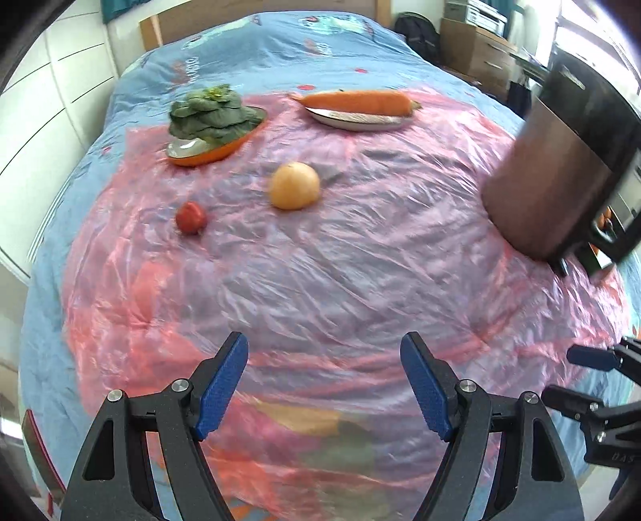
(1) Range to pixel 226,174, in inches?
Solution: Measured from the camera, pixel 226,174 is 10.3 inches away.
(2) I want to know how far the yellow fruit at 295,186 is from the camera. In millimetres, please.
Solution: Measured from the camera, the yellow fruit at 295,186 is 225 millimetres away.
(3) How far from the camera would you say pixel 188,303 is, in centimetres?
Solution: In camera coordinates, pixel 188,303 has a depth of 18.2 centimetres.
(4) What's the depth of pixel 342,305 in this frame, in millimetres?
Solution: The estimated depth of pixel 342,305 from the camera is 184 millimetres.
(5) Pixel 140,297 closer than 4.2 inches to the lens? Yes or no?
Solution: No.
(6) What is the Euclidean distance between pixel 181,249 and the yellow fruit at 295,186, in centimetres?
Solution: Measured point to point, pixel 181,249 and the yellow fruit at 295,186 are 12.7 centimetres apart.
